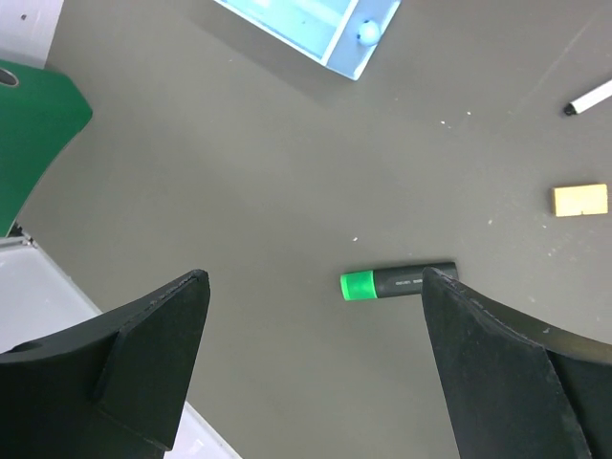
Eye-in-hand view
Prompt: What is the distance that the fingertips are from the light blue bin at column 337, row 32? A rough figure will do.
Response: 0.20 m

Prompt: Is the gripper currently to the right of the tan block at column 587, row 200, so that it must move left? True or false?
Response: False

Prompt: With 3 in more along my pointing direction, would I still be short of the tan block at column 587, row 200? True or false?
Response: True

